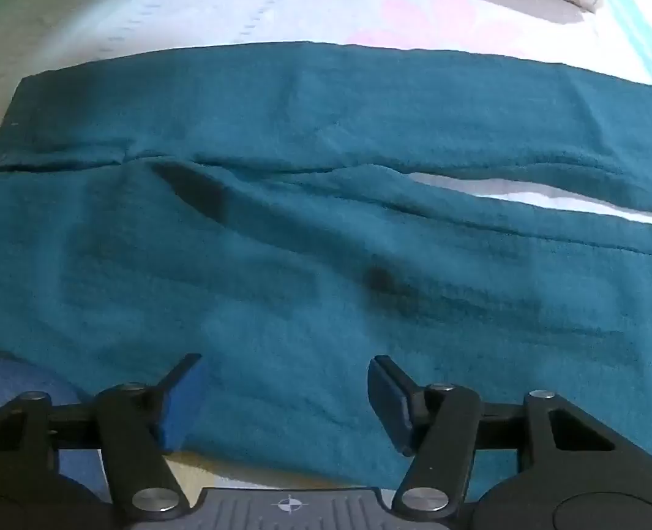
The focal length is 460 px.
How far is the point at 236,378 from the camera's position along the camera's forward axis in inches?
9.79

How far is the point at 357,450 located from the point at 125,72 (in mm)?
370

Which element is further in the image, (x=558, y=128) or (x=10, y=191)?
(x=558, y=128)

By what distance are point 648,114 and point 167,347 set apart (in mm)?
546

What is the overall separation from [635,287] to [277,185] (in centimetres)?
28.7

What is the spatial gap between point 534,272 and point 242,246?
201mm

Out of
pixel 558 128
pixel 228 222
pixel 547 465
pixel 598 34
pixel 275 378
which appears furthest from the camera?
pixel 598 34

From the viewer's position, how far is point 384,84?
39.3 cm

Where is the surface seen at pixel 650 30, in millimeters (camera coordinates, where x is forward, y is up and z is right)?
(602, 428, 602)

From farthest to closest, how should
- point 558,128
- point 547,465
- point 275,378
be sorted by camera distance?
1. point 558,128
2. point 275,378
3. point 547,465

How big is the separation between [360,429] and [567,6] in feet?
2.377

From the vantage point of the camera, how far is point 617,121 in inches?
15.60

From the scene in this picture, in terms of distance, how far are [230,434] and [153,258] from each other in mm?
123

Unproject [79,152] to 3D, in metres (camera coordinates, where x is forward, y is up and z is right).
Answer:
(0.323, 0.091, -0.196)

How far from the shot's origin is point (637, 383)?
0.843 feet

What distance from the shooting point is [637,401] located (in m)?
0.250

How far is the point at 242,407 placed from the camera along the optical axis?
24.2 centimetres

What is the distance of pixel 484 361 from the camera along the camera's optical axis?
264mm

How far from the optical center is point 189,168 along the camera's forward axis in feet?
1.047

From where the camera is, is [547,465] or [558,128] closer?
[547,465]

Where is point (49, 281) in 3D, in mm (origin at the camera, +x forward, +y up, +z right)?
(272, -11, -187)

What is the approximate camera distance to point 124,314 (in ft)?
0.857

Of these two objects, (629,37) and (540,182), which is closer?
(540,182)
